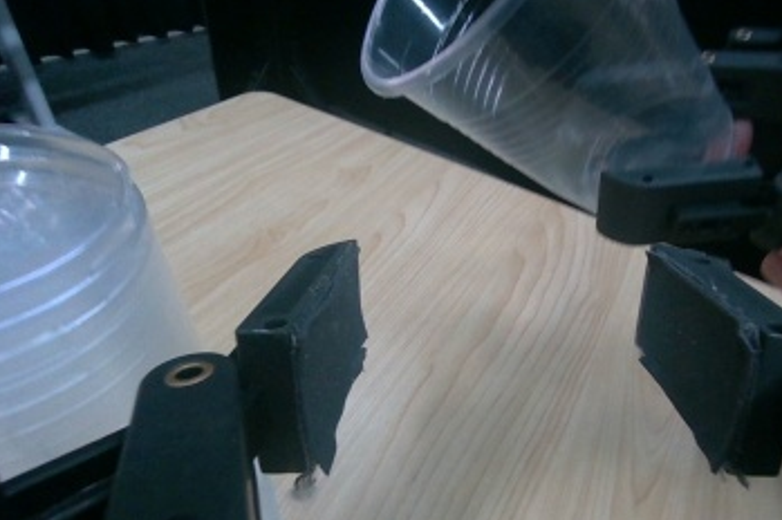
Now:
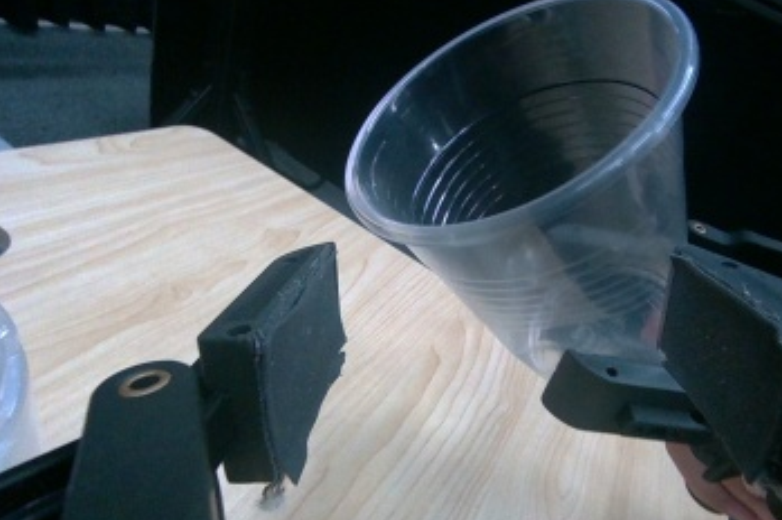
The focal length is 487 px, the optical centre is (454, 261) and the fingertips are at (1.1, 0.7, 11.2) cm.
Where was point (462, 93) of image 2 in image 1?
out of view
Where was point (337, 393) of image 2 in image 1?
[429, 302]
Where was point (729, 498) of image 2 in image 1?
out of view
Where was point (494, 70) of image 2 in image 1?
out of view
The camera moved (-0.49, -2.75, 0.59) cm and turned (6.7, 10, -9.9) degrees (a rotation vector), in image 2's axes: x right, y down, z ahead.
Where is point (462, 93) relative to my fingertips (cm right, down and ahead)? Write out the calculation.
In image 1: out of view, so can't triangulate
Depth by eye ~ 12.6 cm
Right of the camera = (x - centre x) * depth / focal length = (462 - 454) * 12.6 / 487 = 0.2 cm
Down from the camera = (y - centre y) * depth / focal length = (93 - 261) * 12.6 / 487 = -4.3 cm
From the fingertips = (right, down, depth) - fingertips = (0.2, -4.3, 12.6) - (1.1, 0.7, 11.2) = (-0.9, -5.0, 1.4) cm
Between the fingers? no
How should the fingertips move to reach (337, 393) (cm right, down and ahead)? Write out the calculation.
In image 1: (429, 302)
Lens distortion: small
Without the rotation = (429, 302) rotated by (-6.7, -10, 9.9) degrees = (329, 349)
Disparity in y = 349 - 393 = -44 px
Pixels from centre = 349 - 261 = 88 px
Depth = (focal length * move down - pixels from centre * move ahead) / disparity = (487 * (-2.75) - 88 * 0.59) / (-44) = (-1339.25 - 51.92) / (-44) = -1391.17 / (-44) = 31.6 cm
Right of the camera = (x - centre x) * depth / focal length = (337 - 454) * 31.6 / 487 = -7.6 cm
Down from the camera = (y - centre y) * depth / focal length = (393 - 261) * 31.6 / 487 = 8.6 cm
From the fingertips = (right, down, depth) - fingertips = (-7.6, 8.6, 31.6) - (1.1, 0.7, 11.2) = (-8.7, 7.9, 20.4) cm
Between the fingers? no
